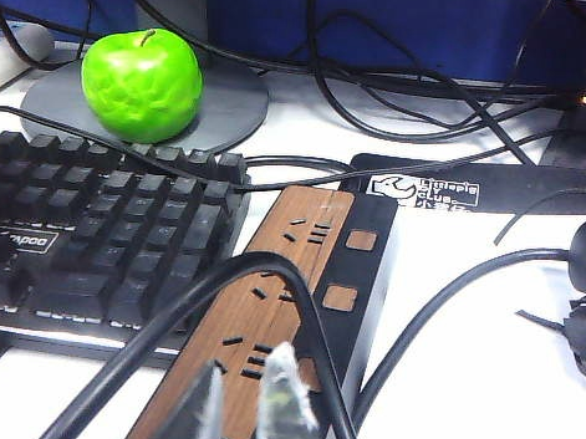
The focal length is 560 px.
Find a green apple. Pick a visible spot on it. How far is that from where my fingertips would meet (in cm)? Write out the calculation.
Where the fingertips would meet: at (241, 366), depth ≈ 9.6 cm
Green apple: at (142, 76), depth ≈ 36.5 cm
Forward = object depth − fingertip depth = 36.5 − 9.6 = 26.9 cm
Right of the fingertips ≈ -8.9 cm
Down from the fingertips ≈ -8.2 cm
Distance = √(forward² + right² + down²) = √(26.9² + (-8.9)² + (-8.2)²) = 29.5 cm
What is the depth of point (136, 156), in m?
0.341
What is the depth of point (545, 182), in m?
0.382
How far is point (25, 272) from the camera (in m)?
0.274
